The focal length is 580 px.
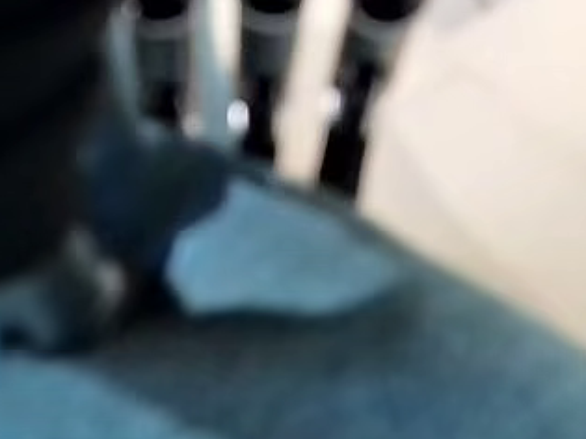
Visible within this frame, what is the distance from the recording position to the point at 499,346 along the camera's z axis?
95mm

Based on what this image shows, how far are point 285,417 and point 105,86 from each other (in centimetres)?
4.9

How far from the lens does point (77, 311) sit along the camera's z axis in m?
0.083

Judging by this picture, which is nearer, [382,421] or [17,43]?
[17,43]

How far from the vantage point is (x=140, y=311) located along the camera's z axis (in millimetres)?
90

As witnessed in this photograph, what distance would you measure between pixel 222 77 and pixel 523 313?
0.313 ft

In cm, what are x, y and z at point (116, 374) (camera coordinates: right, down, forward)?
(-2.5, 2.2, 8.1)

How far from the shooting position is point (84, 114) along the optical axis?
63 mm

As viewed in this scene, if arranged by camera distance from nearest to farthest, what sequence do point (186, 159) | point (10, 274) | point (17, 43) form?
point (17, 43), point (10, 274), point (186, 159)

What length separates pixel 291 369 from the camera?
0.086 meters

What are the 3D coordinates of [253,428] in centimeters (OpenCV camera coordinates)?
(-0.5, 2.8, 7.8)

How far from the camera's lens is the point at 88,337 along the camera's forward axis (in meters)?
0.085

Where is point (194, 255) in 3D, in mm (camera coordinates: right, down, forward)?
(-17, 6, 98)

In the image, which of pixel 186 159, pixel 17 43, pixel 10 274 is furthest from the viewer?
pixel 186 159

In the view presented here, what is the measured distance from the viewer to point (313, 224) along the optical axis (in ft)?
0.343

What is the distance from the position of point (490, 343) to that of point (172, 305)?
5.0 cm

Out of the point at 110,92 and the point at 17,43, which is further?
the point at 110,92

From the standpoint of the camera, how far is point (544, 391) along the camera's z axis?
9.0cm

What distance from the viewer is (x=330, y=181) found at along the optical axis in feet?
0.465

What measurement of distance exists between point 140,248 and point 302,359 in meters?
0.032

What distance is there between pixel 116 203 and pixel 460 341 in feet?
0.194

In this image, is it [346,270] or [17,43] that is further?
[346,270]

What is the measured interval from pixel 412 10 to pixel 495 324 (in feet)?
0.179
